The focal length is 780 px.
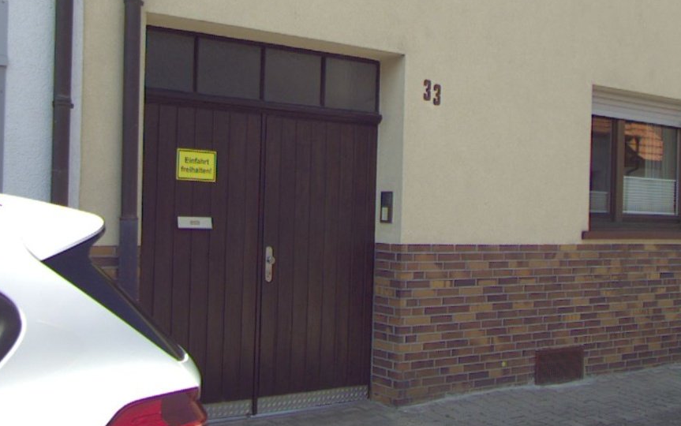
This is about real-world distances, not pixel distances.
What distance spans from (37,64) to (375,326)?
3193 millimetres

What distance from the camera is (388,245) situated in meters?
6.00

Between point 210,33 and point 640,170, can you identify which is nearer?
point 210,33

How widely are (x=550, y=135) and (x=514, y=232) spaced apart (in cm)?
92

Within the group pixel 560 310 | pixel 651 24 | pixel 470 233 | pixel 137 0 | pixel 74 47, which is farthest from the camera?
pixel 651 24

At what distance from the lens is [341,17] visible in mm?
5606

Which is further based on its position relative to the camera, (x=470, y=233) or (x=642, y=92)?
(x=642, y=92)

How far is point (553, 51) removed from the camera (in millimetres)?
7076

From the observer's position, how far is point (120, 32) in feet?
14.6

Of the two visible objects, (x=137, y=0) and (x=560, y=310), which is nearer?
(x=137, y=0)

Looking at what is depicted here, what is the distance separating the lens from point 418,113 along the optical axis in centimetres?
613

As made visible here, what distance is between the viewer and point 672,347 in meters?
8.31

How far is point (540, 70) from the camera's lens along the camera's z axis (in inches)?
275

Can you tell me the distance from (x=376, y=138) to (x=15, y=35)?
9.63 ft

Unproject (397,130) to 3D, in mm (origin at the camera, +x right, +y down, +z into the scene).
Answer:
(410, -601, 5978)

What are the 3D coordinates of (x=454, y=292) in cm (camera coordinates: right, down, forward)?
(87, 60, 636)

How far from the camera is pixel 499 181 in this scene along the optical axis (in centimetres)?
671

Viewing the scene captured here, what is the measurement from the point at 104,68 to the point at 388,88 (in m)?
2.33

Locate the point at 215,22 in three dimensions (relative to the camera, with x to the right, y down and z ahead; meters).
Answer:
(-0.83, -1.21, 5.06)

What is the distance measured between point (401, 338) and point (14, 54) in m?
3.43

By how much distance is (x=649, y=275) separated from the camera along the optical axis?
809 centimetres

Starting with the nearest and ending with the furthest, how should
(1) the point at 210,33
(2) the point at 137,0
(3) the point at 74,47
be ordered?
(3) the point at 74,47
(2) the point at 137,0
(1) the point at 210,33

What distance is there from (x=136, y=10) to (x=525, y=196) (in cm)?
378
